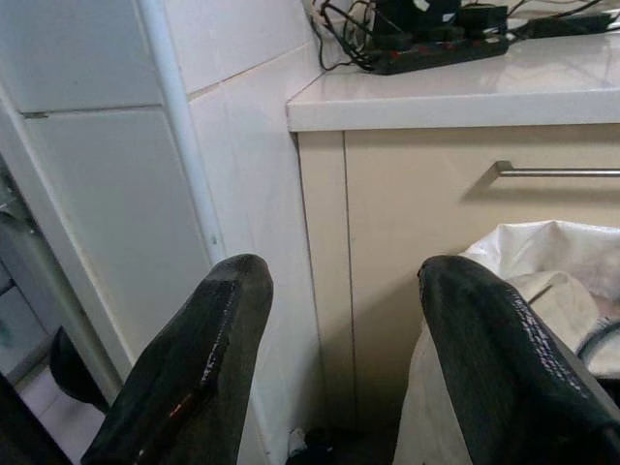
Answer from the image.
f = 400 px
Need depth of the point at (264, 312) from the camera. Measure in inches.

4.0 inches.

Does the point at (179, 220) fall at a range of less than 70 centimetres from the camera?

Yes.

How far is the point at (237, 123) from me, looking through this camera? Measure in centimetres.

33.1 centimetres.

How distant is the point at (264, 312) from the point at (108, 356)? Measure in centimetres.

37.6 centimetres.

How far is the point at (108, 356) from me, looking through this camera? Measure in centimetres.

40.3 centimetres.

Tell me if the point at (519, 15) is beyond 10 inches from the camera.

Yes.

